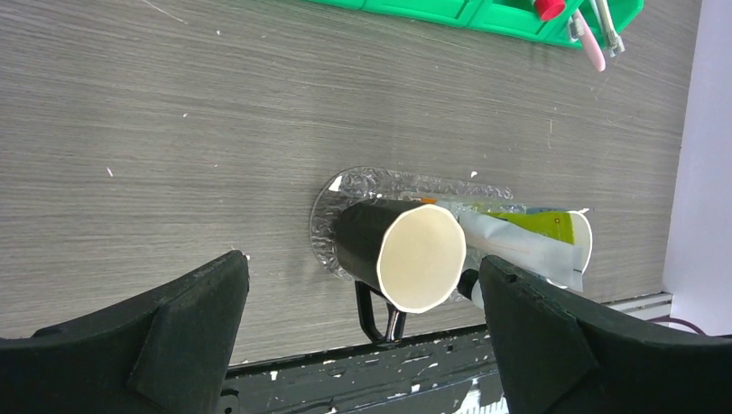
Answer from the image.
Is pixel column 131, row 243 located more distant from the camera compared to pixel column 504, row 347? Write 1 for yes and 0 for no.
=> 1
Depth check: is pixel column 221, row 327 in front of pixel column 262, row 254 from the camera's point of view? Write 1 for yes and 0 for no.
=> 1
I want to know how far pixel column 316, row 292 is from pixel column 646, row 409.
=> Approx. 13.4 inches.
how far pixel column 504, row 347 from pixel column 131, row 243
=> Approx. 11.5 inches.
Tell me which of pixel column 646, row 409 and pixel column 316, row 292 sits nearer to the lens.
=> Pixel column 646, row 409.
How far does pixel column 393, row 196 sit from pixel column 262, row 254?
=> Approx. 5.8 inches.
